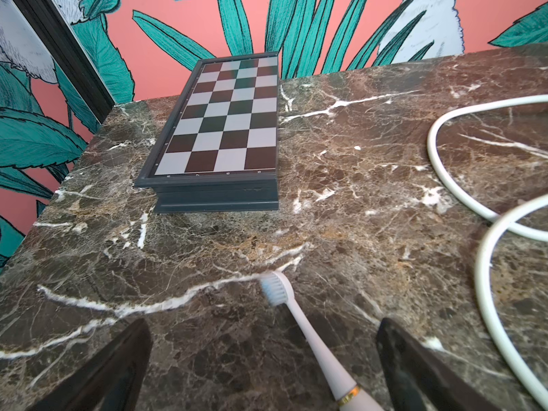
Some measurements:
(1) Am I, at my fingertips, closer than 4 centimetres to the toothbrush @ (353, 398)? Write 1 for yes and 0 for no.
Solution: 0
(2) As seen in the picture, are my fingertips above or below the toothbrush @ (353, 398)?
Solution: above
